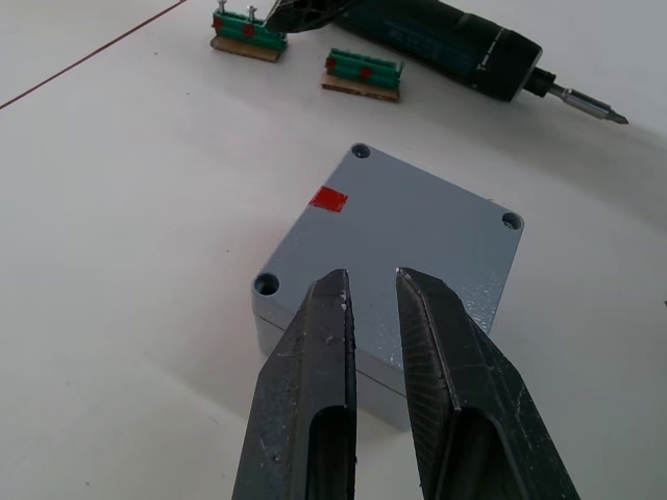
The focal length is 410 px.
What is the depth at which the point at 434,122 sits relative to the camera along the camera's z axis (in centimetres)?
25.4

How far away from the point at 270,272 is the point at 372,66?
0.176 m

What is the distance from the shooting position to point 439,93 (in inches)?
10.67

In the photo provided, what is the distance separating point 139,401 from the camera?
0.151m

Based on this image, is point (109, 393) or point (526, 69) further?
point (526, 69)

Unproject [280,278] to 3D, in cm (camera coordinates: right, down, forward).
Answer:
(-1.6, 0.9, 12.7)

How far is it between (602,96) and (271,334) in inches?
11.33

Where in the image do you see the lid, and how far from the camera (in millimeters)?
(417,245), 138 millimeters

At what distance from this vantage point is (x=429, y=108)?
26.2cm

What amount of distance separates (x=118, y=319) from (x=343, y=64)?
0.191m

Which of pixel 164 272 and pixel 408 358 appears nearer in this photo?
pixel 408 358

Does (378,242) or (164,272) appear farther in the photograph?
(164,272)

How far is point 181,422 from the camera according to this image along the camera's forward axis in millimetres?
149

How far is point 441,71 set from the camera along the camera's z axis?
11.15 inches

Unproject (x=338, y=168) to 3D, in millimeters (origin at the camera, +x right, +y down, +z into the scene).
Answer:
(1, -30, 153)

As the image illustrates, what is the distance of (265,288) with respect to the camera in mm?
129

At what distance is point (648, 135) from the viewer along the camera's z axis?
264mm
